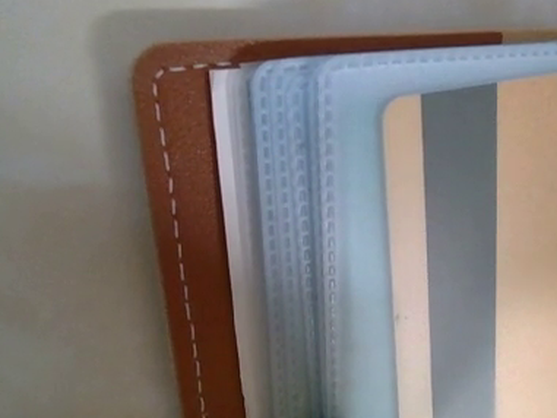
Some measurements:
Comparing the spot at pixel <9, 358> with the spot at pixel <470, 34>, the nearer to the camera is the spot at pixel <9, 358>.
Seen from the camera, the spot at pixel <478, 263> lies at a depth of 0.090 metres.
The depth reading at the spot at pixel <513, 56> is 0.089 metres.
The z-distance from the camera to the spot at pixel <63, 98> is 0.076 metres.
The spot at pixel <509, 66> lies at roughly 0.088 metres from the camera.
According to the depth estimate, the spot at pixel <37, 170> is 0.076 metres from the camera.
